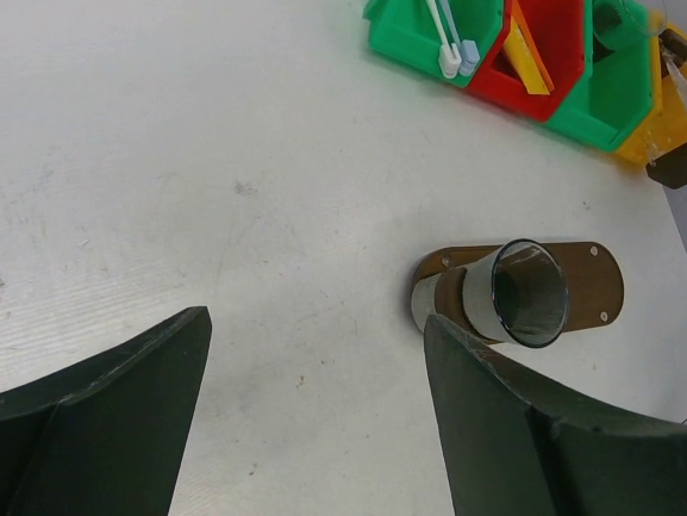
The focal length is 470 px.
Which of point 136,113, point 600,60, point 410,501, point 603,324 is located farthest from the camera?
point 600,60

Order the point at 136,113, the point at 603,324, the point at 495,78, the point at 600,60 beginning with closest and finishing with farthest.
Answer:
1. the point at 136,113
2. the point at 495,78
3. the point at 603,324
4. the point at 600,60

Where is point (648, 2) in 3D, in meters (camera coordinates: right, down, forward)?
(0.390, -0.326, 0.610)

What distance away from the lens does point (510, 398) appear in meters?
0.08

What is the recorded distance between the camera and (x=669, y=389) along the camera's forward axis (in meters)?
0.63

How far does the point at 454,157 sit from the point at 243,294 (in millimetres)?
285

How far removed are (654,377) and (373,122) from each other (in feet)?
1.64

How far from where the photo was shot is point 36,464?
0.207 ft

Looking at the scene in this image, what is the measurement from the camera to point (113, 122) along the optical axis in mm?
370

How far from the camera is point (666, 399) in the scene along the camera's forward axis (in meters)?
0.62

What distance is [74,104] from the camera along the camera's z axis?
359 mm

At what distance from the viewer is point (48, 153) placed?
344 mm

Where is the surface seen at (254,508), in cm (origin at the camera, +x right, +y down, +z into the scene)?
(-7.2, 20.1, 36.8)

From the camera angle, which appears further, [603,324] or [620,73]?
[620,73]

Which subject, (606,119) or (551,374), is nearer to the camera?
(551,374)

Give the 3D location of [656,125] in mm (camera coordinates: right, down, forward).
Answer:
(402, -170, 609)

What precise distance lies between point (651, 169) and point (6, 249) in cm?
69.6

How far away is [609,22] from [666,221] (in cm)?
29.7

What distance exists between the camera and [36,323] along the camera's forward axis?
0.32m

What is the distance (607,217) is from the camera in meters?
0.63

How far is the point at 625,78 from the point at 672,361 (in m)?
0.38

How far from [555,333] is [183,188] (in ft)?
1.04

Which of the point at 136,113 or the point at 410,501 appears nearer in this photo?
the point at 136,113
